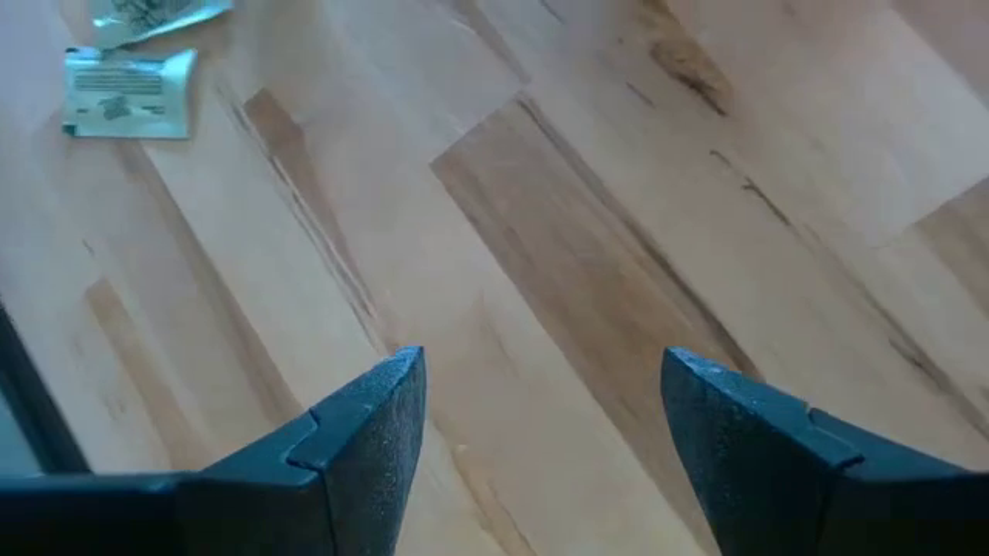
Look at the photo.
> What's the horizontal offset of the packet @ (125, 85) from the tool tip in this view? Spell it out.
left sixteen centimetres
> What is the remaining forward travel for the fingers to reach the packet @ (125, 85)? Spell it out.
eleven centimetres
